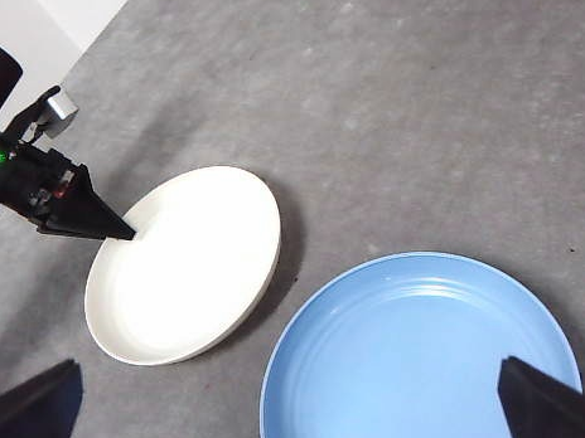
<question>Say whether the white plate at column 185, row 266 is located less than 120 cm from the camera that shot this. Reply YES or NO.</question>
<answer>YES</answer>
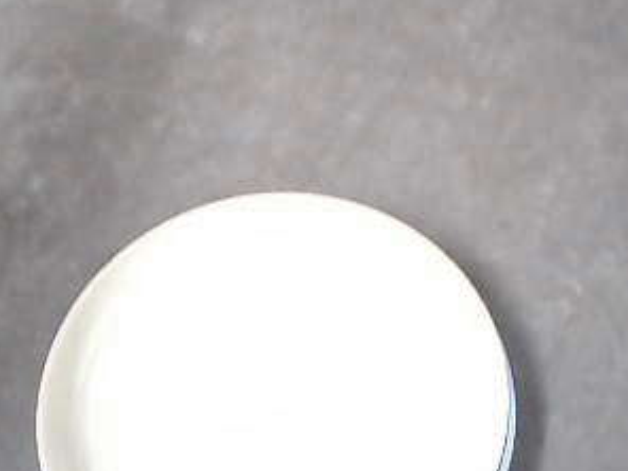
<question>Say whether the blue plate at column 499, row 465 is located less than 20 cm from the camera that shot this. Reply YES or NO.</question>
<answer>NO</answer>
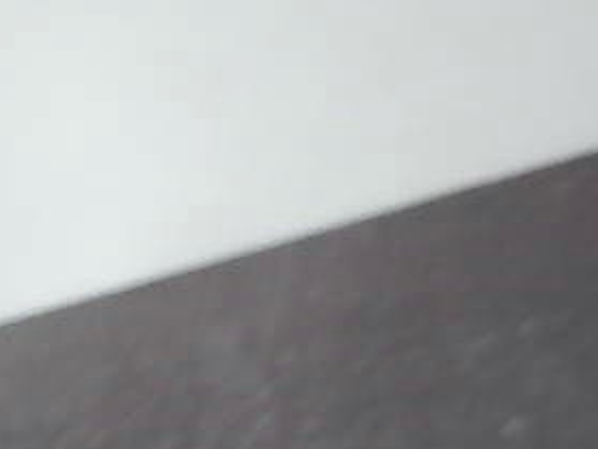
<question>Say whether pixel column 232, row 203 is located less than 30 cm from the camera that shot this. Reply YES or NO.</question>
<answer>NO</answer>
